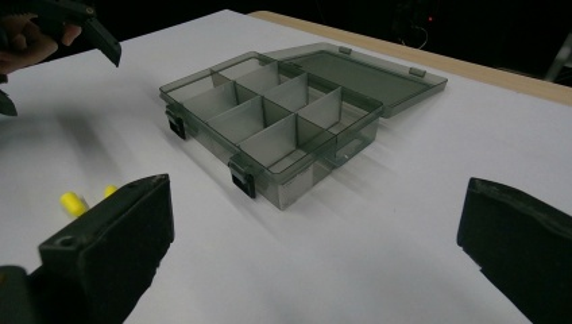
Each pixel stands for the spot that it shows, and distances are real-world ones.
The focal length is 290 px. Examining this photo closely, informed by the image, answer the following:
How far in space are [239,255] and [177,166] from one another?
0.121m

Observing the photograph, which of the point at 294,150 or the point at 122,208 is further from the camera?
the point at 294,150

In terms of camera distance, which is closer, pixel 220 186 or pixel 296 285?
pixel 296 285

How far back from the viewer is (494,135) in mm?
278

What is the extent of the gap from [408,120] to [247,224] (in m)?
0.200

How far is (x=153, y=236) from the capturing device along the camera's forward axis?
0.073m

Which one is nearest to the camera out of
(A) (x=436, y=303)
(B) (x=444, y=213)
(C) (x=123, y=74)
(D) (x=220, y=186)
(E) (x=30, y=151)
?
(A) (x=436, y=303)

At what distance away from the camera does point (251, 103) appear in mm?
283

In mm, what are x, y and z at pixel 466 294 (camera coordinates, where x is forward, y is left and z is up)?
(173, -107, -79)

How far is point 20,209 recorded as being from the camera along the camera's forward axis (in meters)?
0.256

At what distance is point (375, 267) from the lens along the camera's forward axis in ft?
0.625

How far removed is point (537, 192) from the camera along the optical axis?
0.224 metres

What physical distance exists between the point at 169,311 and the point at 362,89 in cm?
30.0

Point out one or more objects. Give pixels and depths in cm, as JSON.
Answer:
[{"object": "earplugs", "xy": [73, 203], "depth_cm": 24.0}]

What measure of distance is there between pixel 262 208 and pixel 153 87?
28.6 centimetres

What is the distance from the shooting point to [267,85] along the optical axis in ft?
1.141

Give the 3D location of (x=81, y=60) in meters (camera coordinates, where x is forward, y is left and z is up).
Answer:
(0.525, 0.368, 0.183)

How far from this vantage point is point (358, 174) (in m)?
0.255
